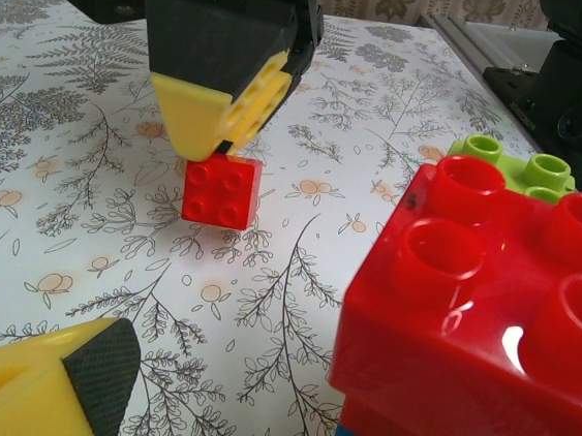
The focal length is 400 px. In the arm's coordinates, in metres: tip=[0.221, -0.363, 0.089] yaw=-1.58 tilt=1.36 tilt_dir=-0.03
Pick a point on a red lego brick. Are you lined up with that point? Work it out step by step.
Red lego brick: at (220, 195)
Going straight down, the gripper lands: below the image
Offset right in the image ≈ -0.046 m
Offset up in the image ≈ 0.091 m
Image right, in the arm's axes = (cos(yaw), sin(yaw)) = (cos(-1.58), sin(-1.58)) = (-0.009, -1.000)
Image up, in the arm's axes = (-sin(yaw), cos(yaw)) = (1.000, -0.009)
Move = offset right × image right + offset up × image up = -0.046 × (-0.009, -1.000) + 0.091 × (1.000, -0.009) = (0.091, 0.045) m
New position = tip + move = (0.221, -0.363) + (0.091, 0.045) = (0.312, -0.318) m
Length of the move = √(0.091² + 0.045²) = 0.102 m
Lined up (within 0.02 m)? 0.102 ≥ 0.02, so no
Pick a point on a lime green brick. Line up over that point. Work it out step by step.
Lime green brick: at (544, 178)
Going straight down, the gripper lands: below the image
Offset right in the image ≈ 0.049 m
Offset up in the image ≈ 0.026 m
Image right, in the arm's axes = (cos(yaw), sin(yaw)) = (cos(-1.58), sin(-1.58)) = (-0.009, -1.000)
Image up, in the arm's axes = (-sin(yaw), cos(yaw)) = (1.000, -0.009)
Move = offset right × image right + offset up × image up = 0.049 × (-0.009, -1.000) + 0.026 × (1.000, -0.009) = (0.026, -0.049) m
New position = tip + move = (0.221, -0.363) + (0.026, -0.049) = (0.247, -0.412) m
Length of the move = √(0.026² + (-0.049)²) = 0.055 m
Lined up before moving (within 0.02 m)? 0.055 ≥ 0.02, so no
